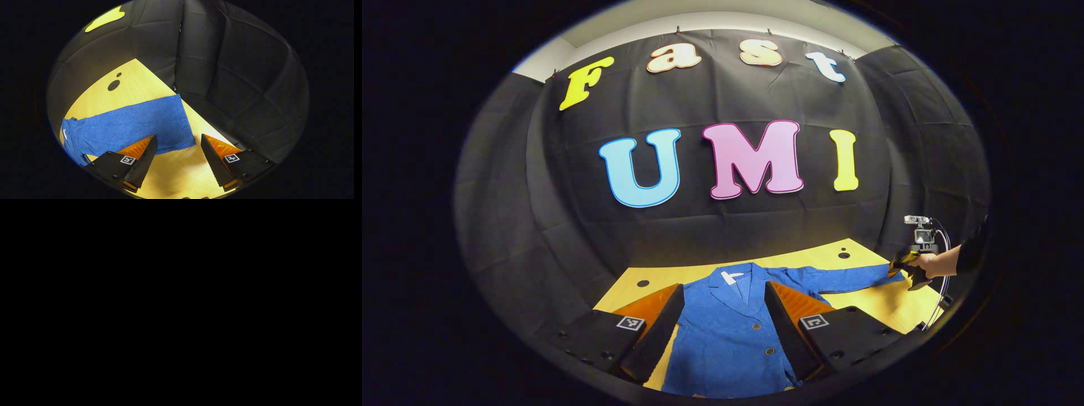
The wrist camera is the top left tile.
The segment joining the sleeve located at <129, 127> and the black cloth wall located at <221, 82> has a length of 57.5 centimetres.
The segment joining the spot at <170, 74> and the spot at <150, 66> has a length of 20.6 centimetres.
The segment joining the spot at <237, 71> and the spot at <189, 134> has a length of 47.7 centimetres.
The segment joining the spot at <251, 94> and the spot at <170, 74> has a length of 59.1 centimetres.
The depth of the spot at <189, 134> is 14.1 centimetres.
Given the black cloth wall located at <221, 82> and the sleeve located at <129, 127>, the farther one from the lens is the black cloth wall.
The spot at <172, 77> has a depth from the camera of 68.9 centimetres.
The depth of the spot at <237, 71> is 38.8 centimetres.
